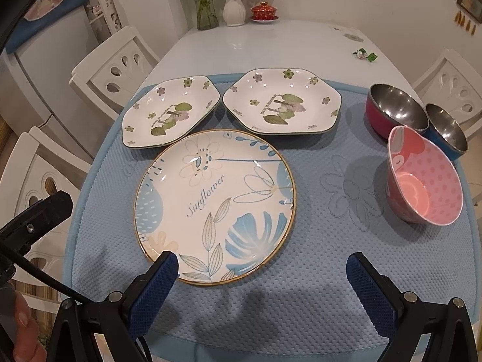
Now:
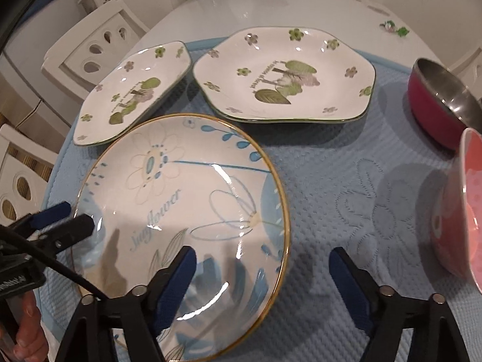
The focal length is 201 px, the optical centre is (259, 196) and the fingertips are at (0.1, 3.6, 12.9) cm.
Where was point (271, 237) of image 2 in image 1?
[285, 194]
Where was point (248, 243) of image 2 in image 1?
[271, 201]
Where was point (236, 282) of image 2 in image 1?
[266, 224]
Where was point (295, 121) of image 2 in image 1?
[291, 133]
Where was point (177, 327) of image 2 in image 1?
[227, 261]
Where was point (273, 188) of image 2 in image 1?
[283, 169]
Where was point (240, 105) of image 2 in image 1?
[257, 125]
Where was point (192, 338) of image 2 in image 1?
[239, 264]
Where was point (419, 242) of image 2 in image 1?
[378, 202]
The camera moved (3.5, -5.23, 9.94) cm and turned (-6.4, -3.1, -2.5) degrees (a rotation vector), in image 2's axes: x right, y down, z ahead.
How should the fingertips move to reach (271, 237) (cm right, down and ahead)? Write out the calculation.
In image 1: (285, 194)
Lens distortion: small
Corrected for the turn = (285, 194) rotated by (6.4, 3.1, 2.5) degrees = (297, 173)
Parallax in y = 173 - 237 = -64 px
Pixels from centre = 173 - 196 = -23 px
Depth = (focal length * move down - pixels from centre * move ahead) / parallax = (201 * (-5.23) - (-23) * 9.94) / (-64) = (-1051.23 - (-228.62)) / (-64) = -822.61 / (-64) = 12.9 cm
Right of the camera = (x - centre x) * depth / focal length = (271 - 259) * 12.9 / 201 = 0.8 cm
Down from the camera = (y - centre y) * depth / focal length = (237 - 196) * 12.9 / 201 = 2.6 cm
From the fingertips = (right, down, depth) - fingertips = (0.8, 2.6, 12.9) - (0.1, 3.6, 12.9) = (0.7, -1.0, 0.0) cm
Between the fingers? yes
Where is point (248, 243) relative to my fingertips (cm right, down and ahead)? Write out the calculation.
In image 1: (271, 201)
Lens distortion: small
Corrected for the turn = (271, 201) rotated by (6.4, 3.1, 2.5) degrees = (282, 179)
Parallax in y = 179 - 243 = -64 px
Pixels from centre = 179 - 196 = -17 px
Depth = (focal length * move down - pixels from centre * move ahead) / parallax = (201 * (-5.23) - (-17) * 9.94) / (-64) = (-1051.23 - (-168.98)) / (-64) = -882.25 / (-64) = 13.8 cm
Right of the camera = (x - centre x) * depth / focal length = (248 - 259) * 13.8 / 201 = -0.8 cm
Down from the camera = (y - centre y) * depth / focal length = (243 - 196) * 13.8 / 201 = 3.2 cm
From the fingertips = (right, down, depth) - fingertips = (-0.8, 3.2, 13.8) - (0.1, 3.6, 12.9) = (-0.9, -0.4, 0.9) cm
Between the fingers? maybe
